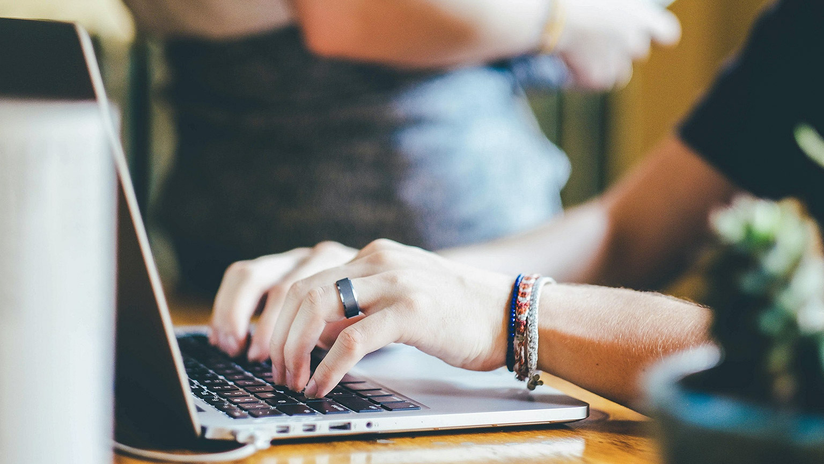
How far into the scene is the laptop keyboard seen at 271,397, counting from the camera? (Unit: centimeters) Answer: roughly 63.9 centimeters
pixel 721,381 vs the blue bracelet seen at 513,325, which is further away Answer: the blue bracelet seen at 513,325
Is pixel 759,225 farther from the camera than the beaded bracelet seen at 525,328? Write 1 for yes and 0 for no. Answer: 0
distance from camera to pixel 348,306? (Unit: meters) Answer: roughly 0.662 meters
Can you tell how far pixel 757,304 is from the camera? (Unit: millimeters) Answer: roughly 405 millimeters
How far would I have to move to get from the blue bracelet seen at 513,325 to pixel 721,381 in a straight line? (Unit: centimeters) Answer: roughly 27.7 centimeters
